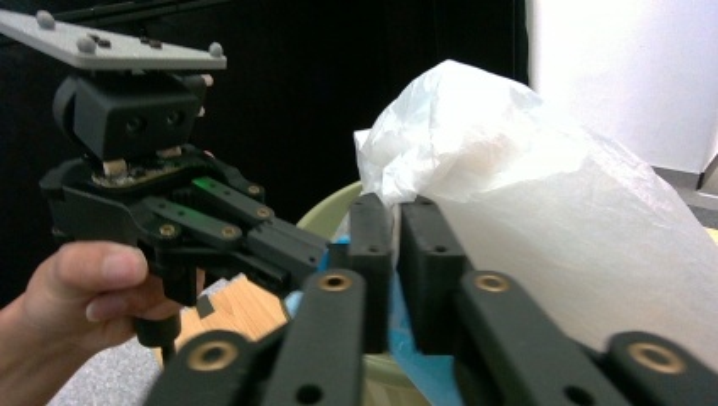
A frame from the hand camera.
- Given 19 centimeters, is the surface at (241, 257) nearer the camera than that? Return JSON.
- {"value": true}
